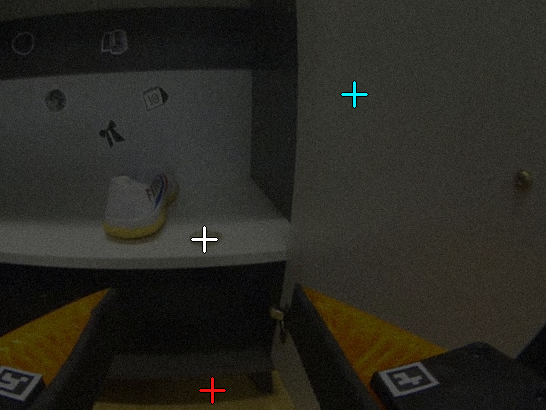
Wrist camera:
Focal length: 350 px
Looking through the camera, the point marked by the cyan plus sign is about 20.2 centimetres away.
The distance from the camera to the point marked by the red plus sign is 45.2 centimetres.
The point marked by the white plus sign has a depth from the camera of 34.1 centimetres.
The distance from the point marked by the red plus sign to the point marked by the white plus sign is 31.0 centimetres.
